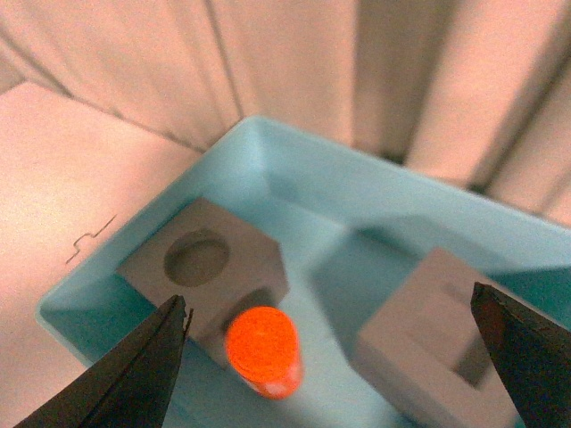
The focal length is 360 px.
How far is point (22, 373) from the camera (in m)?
0.30
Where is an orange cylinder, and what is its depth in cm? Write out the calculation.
Pixel: (262, 342)
Edges: (228, 359), (299, 347)
Apparent span = sqrt((299 - 228)**2 + (359 - 347)**2) = 72 px
True span ~ 4.2 cm
Depth = focal length * true span / apparent span = 360 * 4.2 / 72 = 21.0 cm
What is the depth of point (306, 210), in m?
0.37
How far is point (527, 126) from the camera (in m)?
0.21
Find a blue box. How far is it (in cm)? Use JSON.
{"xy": [353, 218], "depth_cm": 33.2}
